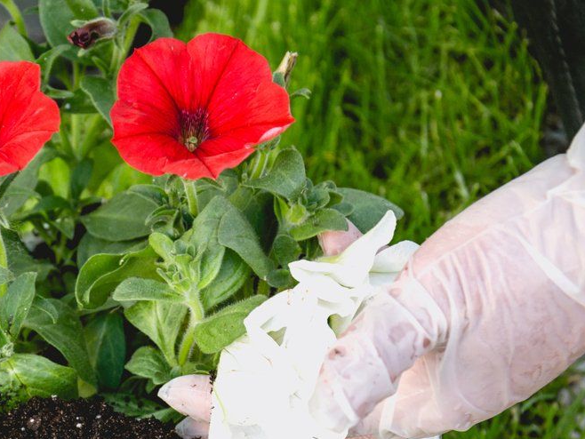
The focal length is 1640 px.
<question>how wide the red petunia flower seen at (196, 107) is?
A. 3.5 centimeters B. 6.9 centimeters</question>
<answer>B</answer>
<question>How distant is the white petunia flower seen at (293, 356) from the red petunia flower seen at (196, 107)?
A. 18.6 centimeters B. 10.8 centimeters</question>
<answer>B</answer>
